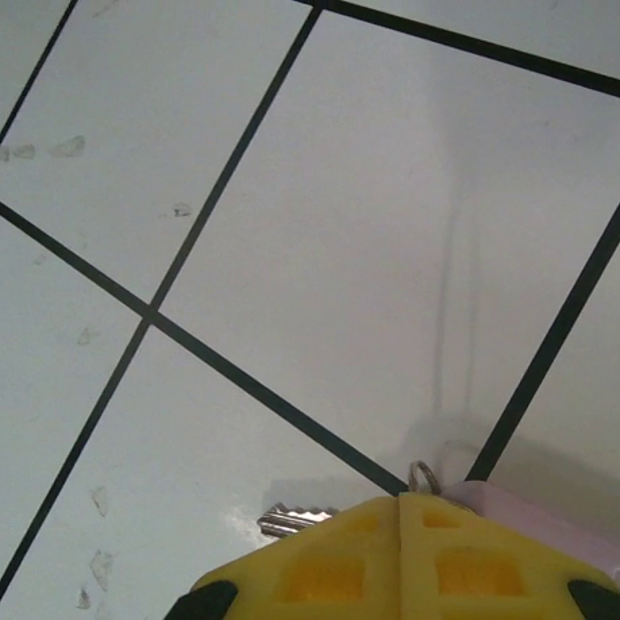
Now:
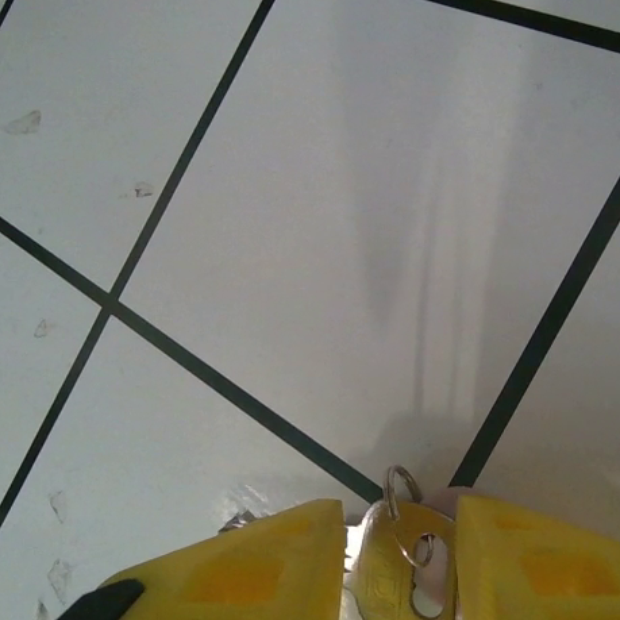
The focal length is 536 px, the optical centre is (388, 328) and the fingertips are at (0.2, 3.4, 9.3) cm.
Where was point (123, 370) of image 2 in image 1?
[162, 376]
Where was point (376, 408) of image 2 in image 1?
[399, 410]
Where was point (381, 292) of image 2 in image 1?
[403, 304]
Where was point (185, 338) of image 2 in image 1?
[222, 346]
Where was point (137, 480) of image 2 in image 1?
[175, 476]
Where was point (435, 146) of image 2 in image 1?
[452, 175]
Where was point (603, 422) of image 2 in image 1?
[605, 420]
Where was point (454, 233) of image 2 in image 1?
[469, 253]
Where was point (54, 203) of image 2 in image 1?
[97, 221]
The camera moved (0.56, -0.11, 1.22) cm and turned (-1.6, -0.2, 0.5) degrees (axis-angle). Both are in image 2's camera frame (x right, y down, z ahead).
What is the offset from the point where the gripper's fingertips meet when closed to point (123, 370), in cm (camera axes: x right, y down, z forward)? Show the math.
Match in image 1: (162, 376)
Lens distortion: small
Without the rotation = (162, 376) rotated by (1.6, 0.2, -0.5) degrees = (165, 363)
Parallax in x = 165 - 123 = 42 px
Pixels from centre = 165 - 388 = -223 px
Depth = (focal length * move right - pixels from centre * move ahead) / parallax = (536 * 0.56 - (-223) * 1.22) / 42 = (300.16 - (-272.06)) / 42 = 572.22 / 42 = 13.6 cm
Right of the camera = (x - centre x) * depth / focal length = (123 - 388) * 13.6 / 536 = -6.7 cm
Down from the camera = (y - centre y) * depth / focal length = (370 - 328) * 13.6 / 536 = 1.1 cm
From the fingertips = (right, down, depth) - fingertips = (-6.7, 1.1, 13.6) - (0.2, 3.4, 9.3) = (-6.9, -2.3, 4.3) cm
Would the fingertips close on that exact spot? no
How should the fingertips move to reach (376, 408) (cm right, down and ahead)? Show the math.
Match in image 1: (399, 410)
Lens distortion: small
Without the rotation = (399, 410) rotated by (1.6, 0.2, -0.5) degrees = (401, 395)
Parallax in x = 401 - 376 = 25 px
Pixels from centre = 401 - 388 = 13 px
Depth = (focal length * move right - pixels from centre * move ahead) / parallax = (536 * 0.56 - 13 * 1.22) / 25 = (300.16 - 15.86) / 25 = 284.3 / 25 = 11.4 cm
Right of the camera = (x - centre x) * depth / focal length = (376 - 388) * 11.4 / 536 = -0.3 cm
Down from the camera = (y - centre y) * depth / focal length = (408 - 328) * 11.4 / 536 = 1.7 cm
From the fingertips = (right, down, depth) - fingertips = (-0.3, 1.7, 11.4) - (0.2, 3.4, 9.3) = (-0.5, -1.7, 2.1) cm
Would the fingertips close on that exact spot? no
